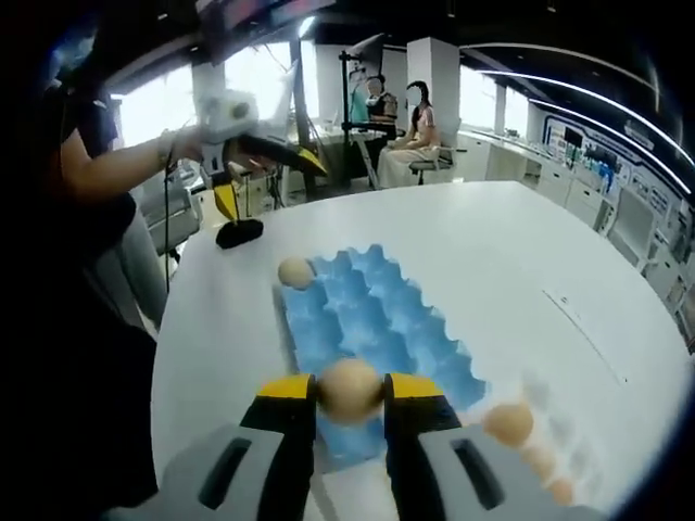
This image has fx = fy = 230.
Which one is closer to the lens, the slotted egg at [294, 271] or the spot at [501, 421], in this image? the spot at [501, 421]
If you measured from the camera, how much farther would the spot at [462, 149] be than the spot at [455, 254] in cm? 228.4 cm
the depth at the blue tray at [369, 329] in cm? 21.7 cm
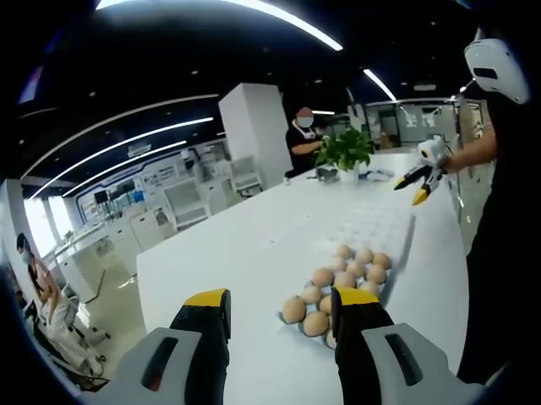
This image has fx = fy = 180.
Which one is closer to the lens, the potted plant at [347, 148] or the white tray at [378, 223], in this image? the white tray
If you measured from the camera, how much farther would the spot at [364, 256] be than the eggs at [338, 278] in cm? 4.7 cm
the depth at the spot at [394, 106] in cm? 455.0 cm
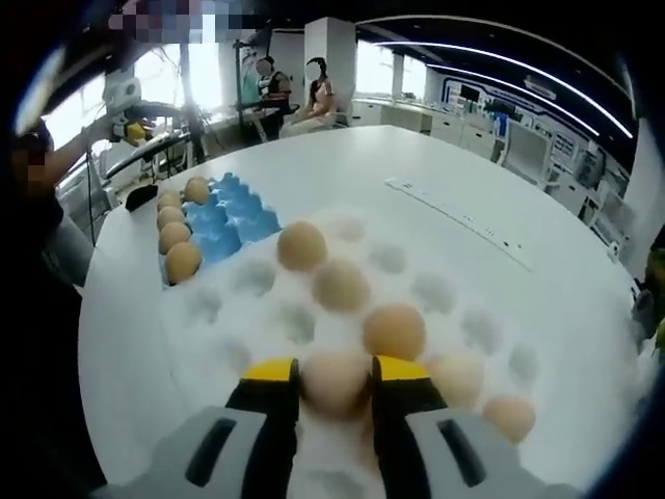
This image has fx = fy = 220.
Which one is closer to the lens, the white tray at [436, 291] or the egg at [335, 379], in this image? the egg
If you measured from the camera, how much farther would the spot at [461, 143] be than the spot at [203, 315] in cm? 177.2 cm
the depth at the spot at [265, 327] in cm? 14.0 cm
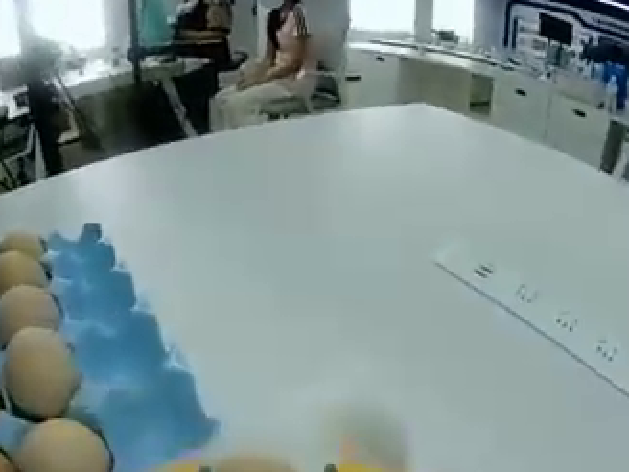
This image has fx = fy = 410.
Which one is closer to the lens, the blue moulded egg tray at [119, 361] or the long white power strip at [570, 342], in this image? the blue moulded egg tray
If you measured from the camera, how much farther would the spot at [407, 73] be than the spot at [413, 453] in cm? 270.5 cm
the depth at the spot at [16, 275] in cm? 20.6 cm
